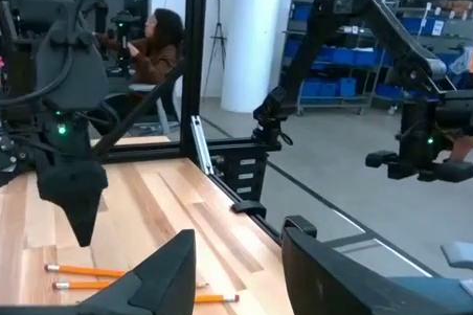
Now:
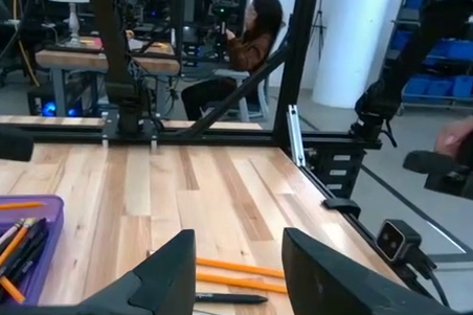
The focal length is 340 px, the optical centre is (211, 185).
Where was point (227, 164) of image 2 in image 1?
[136, 181]
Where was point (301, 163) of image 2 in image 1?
[210, 171]
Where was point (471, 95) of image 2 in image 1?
[355, 95]
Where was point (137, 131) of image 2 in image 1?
[36, 155]
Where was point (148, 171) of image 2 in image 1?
hidden
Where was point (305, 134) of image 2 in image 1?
[211, 142]
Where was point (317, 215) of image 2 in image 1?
[227, 220]
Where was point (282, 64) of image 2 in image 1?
[181, 76]
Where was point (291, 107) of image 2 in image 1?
[194, 117]
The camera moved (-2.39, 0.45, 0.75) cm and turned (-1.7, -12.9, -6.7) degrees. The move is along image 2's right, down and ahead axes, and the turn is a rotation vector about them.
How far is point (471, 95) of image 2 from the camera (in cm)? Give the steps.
Same point in image 1: (355, 95)
Lens distortion: small
With the camera's turn undone = (355, 95) rotated by (1.7, 12.9, 6.7) degrees = (471, 96)
Parallax in y = 96 − 95 = 1 px, too small to triangulate
Estimated depth ≈ 425.8 cm
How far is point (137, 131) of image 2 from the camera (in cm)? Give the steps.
Same point in image 1: (36, 155)
Lens distortion: small
With the camera's turn undone = (36, 155) rotated by (1.7, 12.9, 6.7) degrees = (128, 133)
Parallax in x = 128 − 137 = -9 px, too small to triangulate
Estimated depth ≈ 76.9 cm
